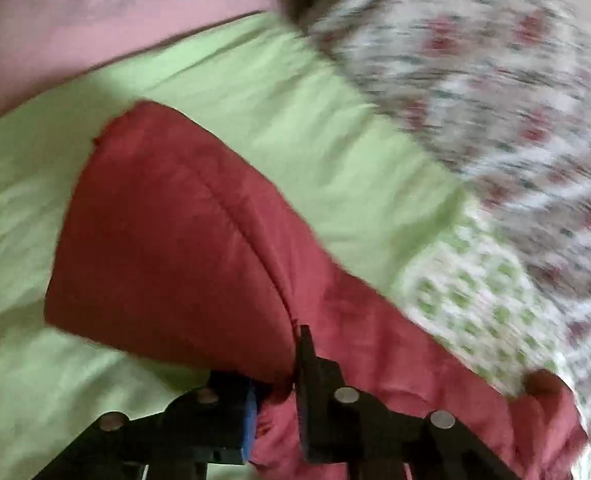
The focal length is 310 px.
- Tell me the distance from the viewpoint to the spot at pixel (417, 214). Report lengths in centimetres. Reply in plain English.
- In camera coordinates, the spot at pixel (417, 214) has a depth of 30.7 cm.
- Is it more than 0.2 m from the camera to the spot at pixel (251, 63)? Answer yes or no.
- Yes
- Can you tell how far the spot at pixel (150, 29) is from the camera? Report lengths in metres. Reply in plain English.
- The distance between the lens and the spot at pixel (150, 29) is 0.182 m.
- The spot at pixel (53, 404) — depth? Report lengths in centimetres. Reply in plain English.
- The spot at pixel (53, 404) lies at roughly 8.9 cm from the camera.
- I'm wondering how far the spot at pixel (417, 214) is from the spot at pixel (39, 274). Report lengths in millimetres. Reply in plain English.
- The spot at pixel (417, 214) lies at a distance from the spot at pixel (39, 274) of about 316 mm.
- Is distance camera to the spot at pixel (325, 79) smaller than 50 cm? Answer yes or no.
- Yes
